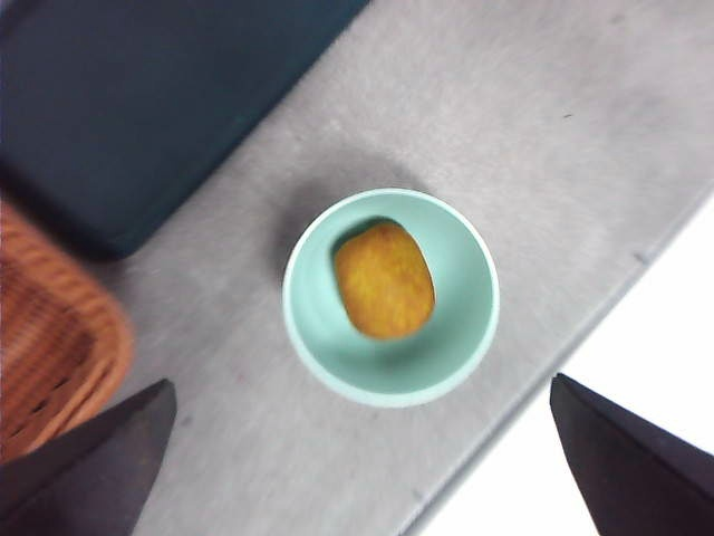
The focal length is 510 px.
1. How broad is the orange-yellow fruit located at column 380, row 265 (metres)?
around 0.055 m
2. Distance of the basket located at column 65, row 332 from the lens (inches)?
around 12.4 in
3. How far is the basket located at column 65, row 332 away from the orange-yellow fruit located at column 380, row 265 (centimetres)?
around 20.0 cm
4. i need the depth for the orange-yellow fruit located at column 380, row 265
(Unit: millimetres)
around 292 mm
